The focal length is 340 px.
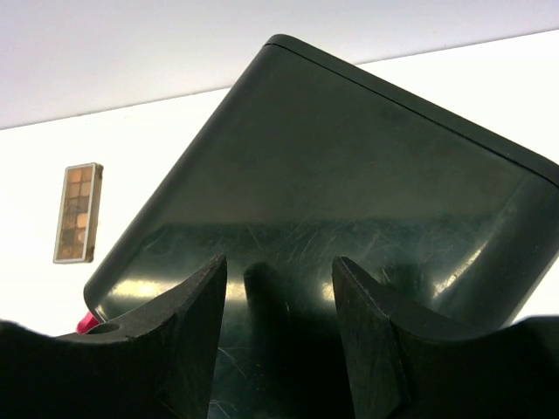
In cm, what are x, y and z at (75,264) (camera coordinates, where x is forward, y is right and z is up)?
(42.5, -26.0, -6.6)

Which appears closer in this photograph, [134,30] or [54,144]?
[134,30]

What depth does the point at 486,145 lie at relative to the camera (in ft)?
0.490

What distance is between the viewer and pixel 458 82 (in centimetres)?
34.6

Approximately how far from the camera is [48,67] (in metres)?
0.389

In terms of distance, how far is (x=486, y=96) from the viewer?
335 mm

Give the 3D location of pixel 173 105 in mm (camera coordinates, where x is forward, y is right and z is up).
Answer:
(440, -142, 137)

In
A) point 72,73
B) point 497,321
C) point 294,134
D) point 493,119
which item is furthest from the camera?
point 72,73

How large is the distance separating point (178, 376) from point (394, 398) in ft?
0.155

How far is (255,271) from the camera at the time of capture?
167mm

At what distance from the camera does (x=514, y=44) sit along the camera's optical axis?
1.111 ft

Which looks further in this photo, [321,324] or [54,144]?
[54,144]

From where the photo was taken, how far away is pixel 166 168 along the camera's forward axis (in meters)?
0.420

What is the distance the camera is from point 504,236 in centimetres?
14.2

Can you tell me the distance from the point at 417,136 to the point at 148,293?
156 millimetres

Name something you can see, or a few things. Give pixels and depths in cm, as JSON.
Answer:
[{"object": "black box", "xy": [367, 166], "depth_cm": 16.2}]

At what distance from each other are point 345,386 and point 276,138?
122 mm

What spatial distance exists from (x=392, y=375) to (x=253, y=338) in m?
0.102
